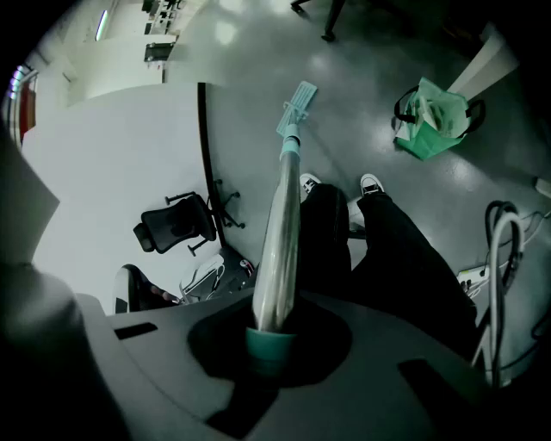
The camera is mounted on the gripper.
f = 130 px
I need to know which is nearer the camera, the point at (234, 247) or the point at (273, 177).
The point at (273, 177)
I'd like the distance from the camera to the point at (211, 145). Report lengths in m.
Roughly 1.40 m
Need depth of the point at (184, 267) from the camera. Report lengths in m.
Roughly 1.75 m
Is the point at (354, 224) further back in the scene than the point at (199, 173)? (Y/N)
N
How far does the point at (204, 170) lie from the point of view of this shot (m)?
Roughly 1.57 m
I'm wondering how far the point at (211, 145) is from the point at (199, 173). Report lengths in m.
Roughly 0.41 m
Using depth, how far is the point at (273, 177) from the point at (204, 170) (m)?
Roughly 1.15 m
